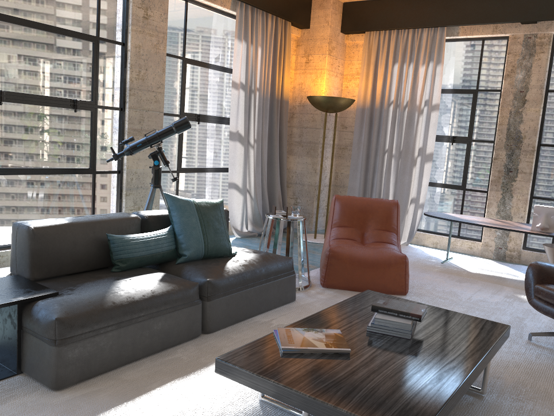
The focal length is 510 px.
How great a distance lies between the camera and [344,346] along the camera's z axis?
2.35m

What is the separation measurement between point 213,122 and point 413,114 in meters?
2.58

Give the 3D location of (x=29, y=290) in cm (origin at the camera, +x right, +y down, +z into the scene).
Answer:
(-128, 43, 266)

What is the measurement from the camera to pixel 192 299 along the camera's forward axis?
121 inches

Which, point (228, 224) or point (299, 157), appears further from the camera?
point (299, 157)

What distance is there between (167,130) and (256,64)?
2.12 meters

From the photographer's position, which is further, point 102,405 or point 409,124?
point 409,124

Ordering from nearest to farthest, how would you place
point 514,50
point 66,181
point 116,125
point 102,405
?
point 102,405 < point 66,181 < point 116,125 < point 514,50

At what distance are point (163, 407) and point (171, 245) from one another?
131cm

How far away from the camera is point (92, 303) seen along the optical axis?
2.61 meters

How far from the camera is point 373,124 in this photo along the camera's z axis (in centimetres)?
703

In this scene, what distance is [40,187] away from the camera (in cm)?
451

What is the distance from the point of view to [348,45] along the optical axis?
7285 mm

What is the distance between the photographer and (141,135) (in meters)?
5.23

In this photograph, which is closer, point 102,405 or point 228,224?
point 102,405

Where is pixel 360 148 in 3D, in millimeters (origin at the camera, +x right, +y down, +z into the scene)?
(1166, -832, 7115)

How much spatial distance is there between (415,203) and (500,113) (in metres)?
1.49

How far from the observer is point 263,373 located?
2.07 metres

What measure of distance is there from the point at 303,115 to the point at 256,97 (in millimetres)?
1097

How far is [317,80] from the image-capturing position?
7.03 meters

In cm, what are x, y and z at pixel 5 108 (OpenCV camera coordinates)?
(-221, -81, 417)

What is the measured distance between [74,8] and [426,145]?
14.1ft

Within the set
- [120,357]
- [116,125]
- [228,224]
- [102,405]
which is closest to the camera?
[102,405]
